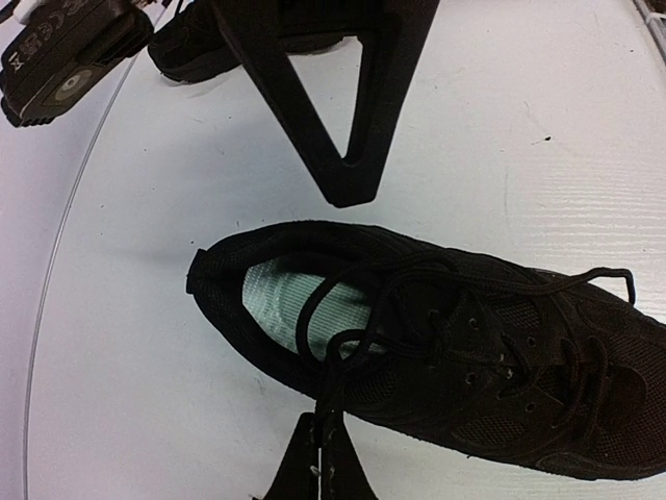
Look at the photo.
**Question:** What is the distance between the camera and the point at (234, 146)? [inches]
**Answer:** I'd say 12.5 in.

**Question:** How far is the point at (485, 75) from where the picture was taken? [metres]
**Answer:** Depth: 0.244 m.

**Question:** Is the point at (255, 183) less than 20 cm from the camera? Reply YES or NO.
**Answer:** NO.

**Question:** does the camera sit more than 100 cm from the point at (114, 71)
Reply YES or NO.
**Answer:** NO.

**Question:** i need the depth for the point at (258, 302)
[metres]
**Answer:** I'd estimate 0.145 m.

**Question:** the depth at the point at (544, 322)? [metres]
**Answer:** 0.122 m.

